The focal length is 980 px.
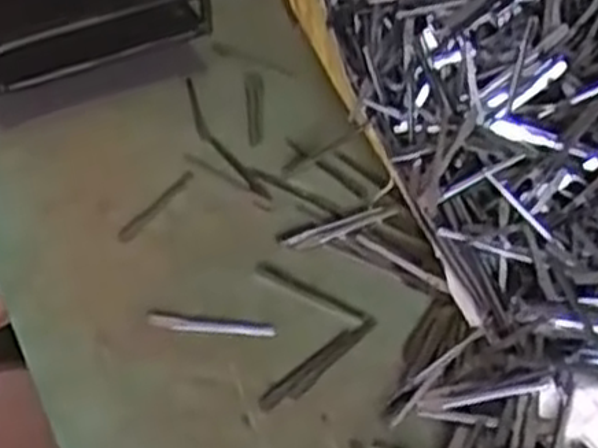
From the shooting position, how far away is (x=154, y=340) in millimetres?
531

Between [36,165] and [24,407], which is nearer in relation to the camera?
[36,165]

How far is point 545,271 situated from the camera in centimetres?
54.1

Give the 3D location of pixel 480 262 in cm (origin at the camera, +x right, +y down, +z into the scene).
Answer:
(10.1, 2.1, 54.7)

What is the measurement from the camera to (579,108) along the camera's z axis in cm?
57.1

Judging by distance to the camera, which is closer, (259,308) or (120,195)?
(259,308)

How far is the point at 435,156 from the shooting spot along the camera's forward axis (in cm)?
58.3

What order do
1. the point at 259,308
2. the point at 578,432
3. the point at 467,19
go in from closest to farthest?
the point at 578,432 → the point at 259,308 → the point at 467,19

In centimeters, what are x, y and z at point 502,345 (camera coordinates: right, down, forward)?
(10.5, 6.3, 50.9)

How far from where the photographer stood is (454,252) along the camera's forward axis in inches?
21.63

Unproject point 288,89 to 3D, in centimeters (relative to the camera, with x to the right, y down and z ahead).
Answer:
(-0.7, -9.1, 66.6)

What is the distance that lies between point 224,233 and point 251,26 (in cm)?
20.9

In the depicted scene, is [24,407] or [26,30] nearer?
[26,30]

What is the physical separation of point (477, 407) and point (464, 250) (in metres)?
0.095

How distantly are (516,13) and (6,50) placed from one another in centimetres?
31.1

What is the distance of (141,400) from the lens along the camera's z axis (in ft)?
1.645

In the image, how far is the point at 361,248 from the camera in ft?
1.892

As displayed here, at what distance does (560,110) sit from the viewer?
0.576m

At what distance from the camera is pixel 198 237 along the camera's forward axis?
22.88 inches

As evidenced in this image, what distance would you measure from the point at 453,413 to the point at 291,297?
0.110 meters

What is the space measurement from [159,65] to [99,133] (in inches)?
2.45

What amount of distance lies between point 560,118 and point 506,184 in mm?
51

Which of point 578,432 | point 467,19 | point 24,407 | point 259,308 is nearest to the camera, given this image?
point 578,432
